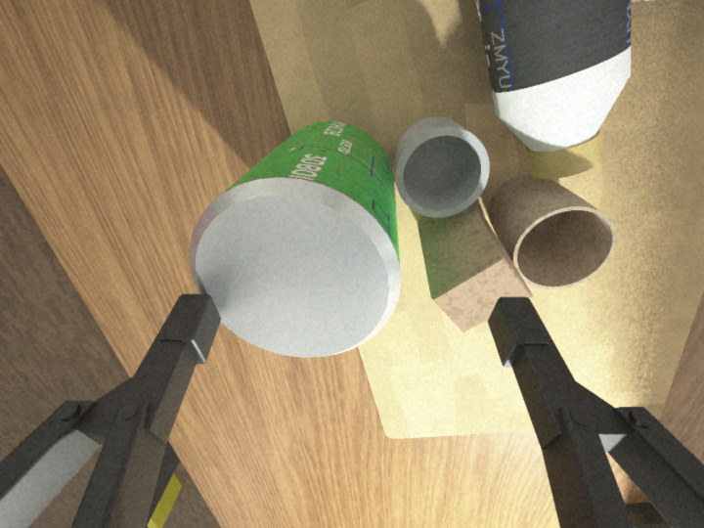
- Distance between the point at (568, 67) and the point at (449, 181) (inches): 3.1
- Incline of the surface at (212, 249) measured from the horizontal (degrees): 0
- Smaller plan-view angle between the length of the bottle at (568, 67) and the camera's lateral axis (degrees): 68
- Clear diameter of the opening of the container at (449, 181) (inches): 1.4
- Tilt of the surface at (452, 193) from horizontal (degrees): 88
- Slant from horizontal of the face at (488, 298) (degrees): 0
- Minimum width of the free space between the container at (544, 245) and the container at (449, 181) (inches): 0.8
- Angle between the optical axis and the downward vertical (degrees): 32
